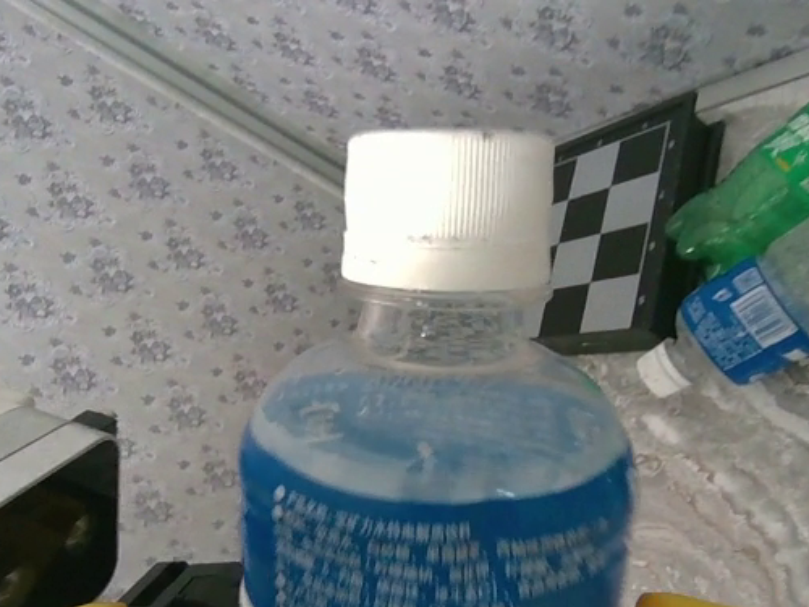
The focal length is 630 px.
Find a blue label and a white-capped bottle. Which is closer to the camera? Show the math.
Blue label: at (741, 324), depth ≈ 33.9 cm
White-capped bottle: at (436, 470), depth ≈ 7.7 cm
Depths: 7.7 < 33.9
Answer: white-capped bottle
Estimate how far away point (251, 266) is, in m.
0.780
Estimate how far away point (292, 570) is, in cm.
8.4
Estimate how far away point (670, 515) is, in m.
0.398
